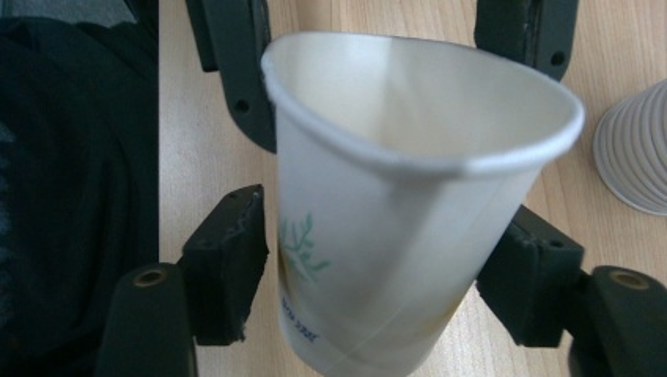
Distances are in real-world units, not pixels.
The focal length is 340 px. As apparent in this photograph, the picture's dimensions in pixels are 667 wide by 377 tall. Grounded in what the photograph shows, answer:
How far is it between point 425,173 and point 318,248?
2.7 centimetres

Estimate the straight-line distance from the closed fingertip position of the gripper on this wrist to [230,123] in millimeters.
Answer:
122

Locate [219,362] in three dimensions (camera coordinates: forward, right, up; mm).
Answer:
(180, -60, -92)

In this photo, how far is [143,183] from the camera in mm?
239

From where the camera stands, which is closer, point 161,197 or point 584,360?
point 584,360

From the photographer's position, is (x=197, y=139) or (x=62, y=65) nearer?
(x=197, y=139)

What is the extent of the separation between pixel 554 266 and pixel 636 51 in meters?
0.23

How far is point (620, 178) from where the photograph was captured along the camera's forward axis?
18.5 centimetres

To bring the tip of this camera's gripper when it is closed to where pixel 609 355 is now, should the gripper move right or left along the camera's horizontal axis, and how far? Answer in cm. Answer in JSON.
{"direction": "right", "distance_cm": 3.3}

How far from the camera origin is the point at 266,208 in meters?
0.20

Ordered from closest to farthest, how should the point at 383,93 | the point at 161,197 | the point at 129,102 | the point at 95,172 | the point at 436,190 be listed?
the point at 436,190 < the point at 383,93 < the point at 161,197 < the point at 95,172 < the point at 129,102

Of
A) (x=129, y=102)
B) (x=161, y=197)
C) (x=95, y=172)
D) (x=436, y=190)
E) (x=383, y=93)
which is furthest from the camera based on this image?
(x=129, y=102)

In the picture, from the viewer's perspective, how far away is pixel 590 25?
215 mm

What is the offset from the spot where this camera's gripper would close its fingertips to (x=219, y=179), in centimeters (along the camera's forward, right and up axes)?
(8.4, -7.4, 1.1)

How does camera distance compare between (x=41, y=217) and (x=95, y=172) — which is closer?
(x=41, y=217)

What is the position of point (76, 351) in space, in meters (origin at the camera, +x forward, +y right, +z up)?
(0.222, -0.168, -0.107)

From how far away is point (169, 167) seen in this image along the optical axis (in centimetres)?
19.8

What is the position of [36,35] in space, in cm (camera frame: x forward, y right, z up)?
(25.4, -22.1, 11.4)

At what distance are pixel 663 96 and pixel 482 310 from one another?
0.449ft

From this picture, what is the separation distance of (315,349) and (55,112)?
251mm

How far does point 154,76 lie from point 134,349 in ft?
0.86

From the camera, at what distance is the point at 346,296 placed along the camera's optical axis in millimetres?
70

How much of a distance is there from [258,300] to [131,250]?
0.11m

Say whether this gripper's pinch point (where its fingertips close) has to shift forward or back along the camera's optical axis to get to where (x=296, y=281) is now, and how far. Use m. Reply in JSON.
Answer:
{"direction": "back", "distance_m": 0.036}

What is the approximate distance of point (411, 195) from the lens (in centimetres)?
5.1

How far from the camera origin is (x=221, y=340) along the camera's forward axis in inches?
2.86

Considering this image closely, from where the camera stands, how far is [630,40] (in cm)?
21.4
